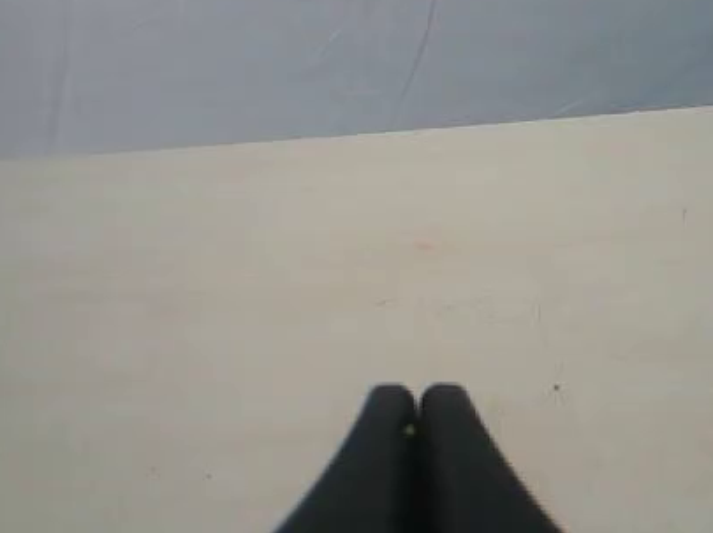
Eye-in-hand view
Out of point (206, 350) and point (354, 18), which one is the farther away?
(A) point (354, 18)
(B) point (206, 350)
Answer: A
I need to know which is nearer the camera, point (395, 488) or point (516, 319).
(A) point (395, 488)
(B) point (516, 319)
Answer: A
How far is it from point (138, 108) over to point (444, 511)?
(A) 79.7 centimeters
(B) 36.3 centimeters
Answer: A
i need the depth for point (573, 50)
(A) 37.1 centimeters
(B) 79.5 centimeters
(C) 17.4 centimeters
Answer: B
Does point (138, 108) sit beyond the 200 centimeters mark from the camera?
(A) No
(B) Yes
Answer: A
